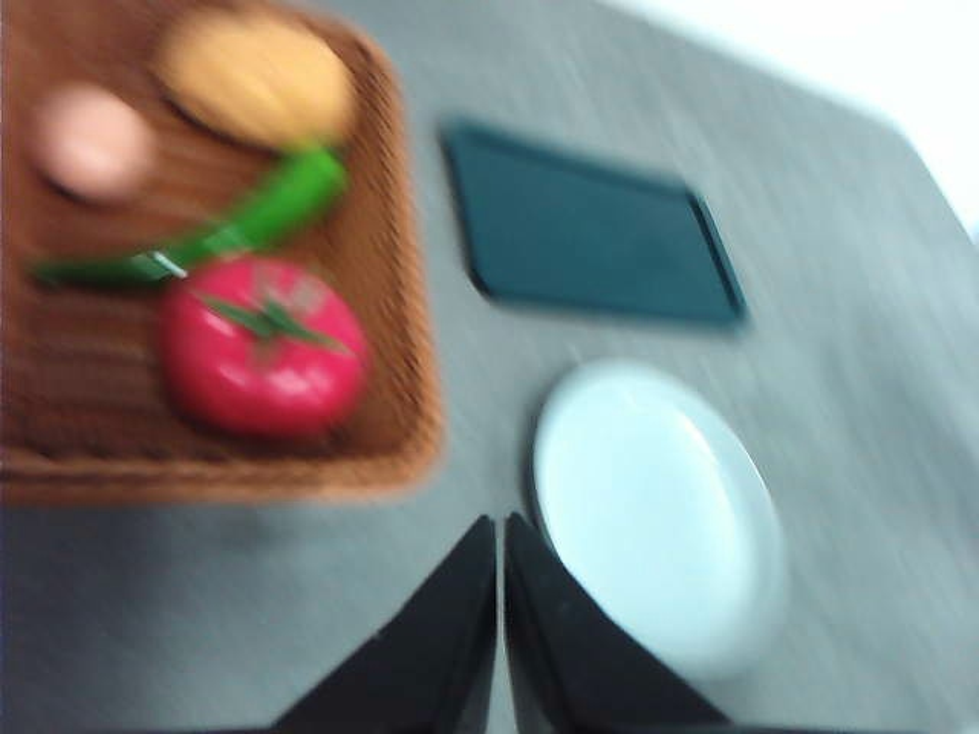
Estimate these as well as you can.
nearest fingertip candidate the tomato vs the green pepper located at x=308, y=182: the tomato
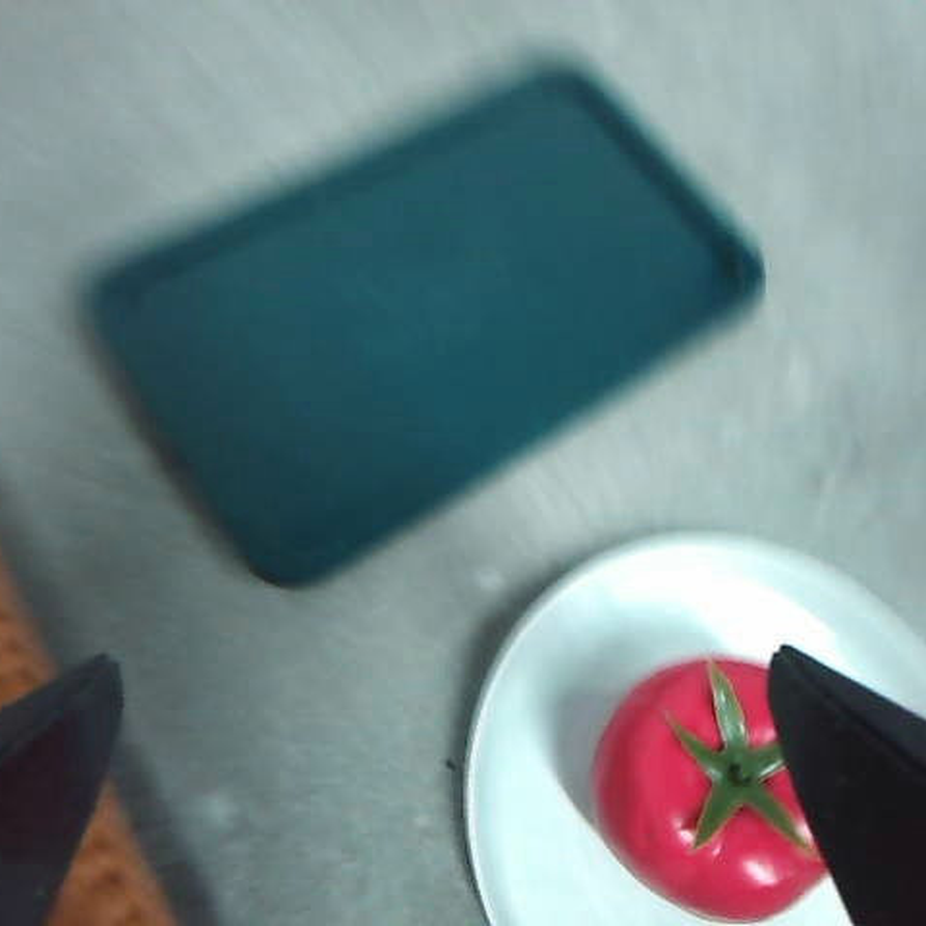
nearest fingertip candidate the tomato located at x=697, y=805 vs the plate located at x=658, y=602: the tomato
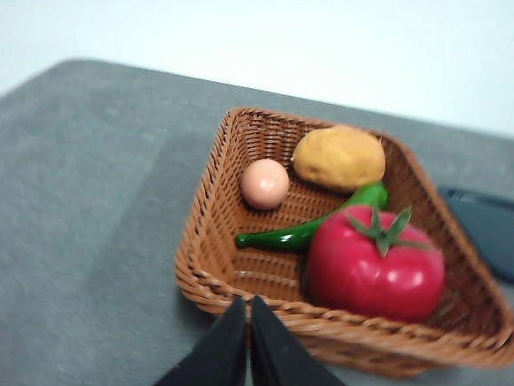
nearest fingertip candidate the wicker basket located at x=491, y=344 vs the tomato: the tomato
